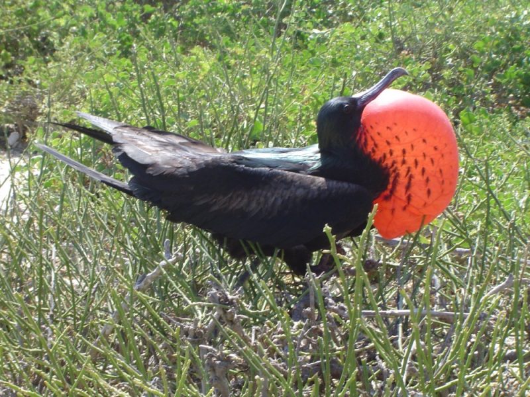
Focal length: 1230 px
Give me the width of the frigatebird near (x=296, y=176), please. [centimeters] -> approx. 28 cm
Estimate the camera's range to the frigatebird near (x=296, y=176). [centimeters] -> approx. 211 cm
